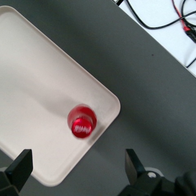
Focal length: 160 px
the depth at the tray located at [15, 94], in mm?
361 mm

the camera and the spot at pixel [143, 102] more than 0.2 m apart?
Yes

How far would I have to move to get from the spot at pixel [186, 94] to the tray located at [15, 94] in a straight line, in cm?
42.3 cm

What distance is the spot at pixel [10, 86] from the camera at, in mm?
360 mm

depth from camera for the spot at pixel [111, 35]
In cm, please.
39.2 cm

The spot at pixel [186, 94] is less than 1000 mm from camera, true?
Yes

